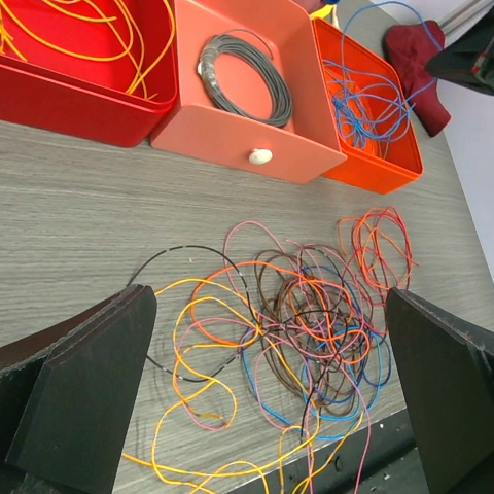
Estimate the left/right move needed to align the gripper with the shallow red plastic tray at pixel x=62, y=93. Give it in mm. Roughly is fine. The arm's lateral step to align the jaws with the shallow red plastic tray at pixel x=62, y=93 is 130 millimeters to the left.
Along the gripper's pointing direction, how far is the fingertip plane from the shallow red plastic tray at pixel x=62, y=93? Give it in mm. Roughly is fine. Depth-wise, along the approach, the shallow red plastic tray at pixel x=62, y=93 lies in front of the fingers by 153 millimeters.
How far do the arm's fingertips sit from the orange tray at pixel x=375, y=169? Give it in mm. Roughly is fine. From the fingertips, the distance to the orange tray at pixel x=375, y=169 comes to 373 millimeters.
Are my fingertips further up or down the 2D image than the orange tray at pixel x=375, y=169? The fingertips are further down in the 2D image.
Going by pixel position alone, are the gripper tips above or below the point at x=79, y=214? In the photo, the gripper tips are below the point at x=79, y=214.
